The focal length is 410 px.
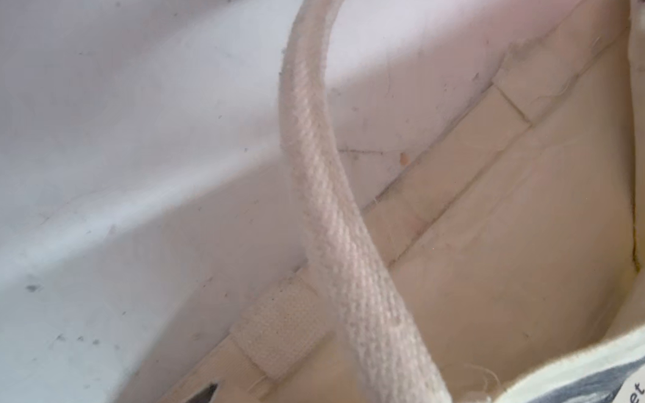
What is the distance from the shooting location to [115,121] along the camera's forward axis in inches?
7.45

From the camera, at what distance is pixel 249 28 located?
0.652ft

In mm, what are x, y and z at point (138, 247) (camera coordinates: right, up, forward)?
(-73, -19, 191)

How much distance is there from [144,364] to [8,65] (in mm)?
117

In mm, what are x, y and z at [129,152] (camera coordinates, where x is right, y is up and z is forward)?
(-74, 18, 190)

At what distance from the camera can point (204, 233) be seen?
19.6cm

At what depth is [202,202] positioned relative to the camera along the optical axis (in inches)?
7.70

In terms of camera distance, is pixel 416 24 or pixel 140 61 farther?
pixel 416 24

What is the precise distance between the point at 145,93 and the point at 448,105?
0.142 meters

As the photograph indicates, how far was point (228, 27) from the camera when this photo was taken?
0.197 m

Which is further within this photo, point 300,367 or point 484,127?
point 484,127

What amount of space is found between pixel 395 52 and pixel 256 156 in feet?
0.280

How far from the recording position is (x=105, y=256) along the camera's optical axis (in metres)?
0.188

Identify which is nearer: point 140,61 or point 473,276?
point 140,61

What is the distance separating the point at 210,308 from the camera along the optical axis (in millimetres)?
197

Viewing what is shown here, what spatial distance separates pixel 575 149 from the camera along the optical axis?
0.226m

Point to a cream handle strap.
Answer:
(336, 227)
